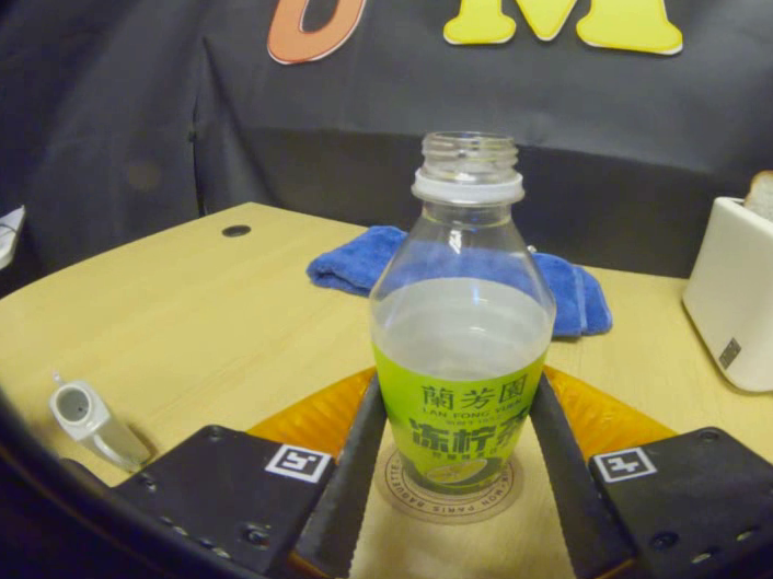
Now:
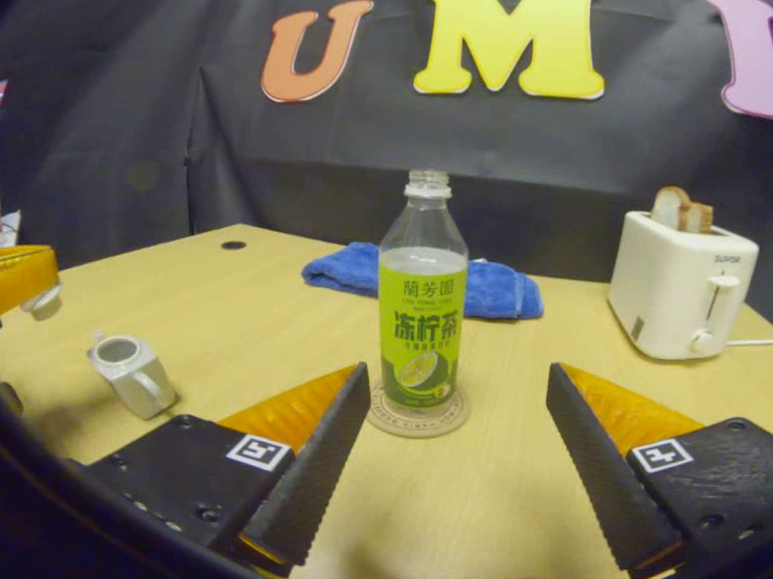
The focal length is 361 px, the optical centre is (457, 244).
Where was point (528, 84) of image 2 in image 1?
[588, 34]
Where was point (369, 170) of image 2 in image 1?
[393, 137]
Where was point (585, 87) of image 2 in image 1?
[659, 39]
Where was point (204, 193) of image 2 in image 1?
[212, 168]
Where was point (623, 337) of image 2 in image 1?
[707, 360]
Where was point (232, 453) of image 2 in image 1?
on the gripper
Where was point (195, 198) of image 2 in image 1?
[203, 175]
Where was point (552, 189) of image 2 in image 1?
[619, 163]
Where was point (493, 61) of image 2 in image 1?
[542, 7]
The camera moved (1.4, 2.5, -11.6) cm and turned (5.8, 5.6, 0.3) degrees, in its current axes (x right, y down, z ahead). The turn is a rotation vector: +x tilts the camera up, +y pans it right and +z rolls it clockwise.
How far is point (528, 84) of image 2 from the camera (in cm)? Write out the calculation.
Same point in image 1: (588, 34)
Lens distortion: too large to triangulate
Depth by eye: about 55.3 cm
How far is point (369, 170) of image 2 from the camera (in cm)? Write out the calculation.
Same point in image 1: (393, 137)
Lens distortion: too large to triangulate
Depth by eye: about 67.1 cm
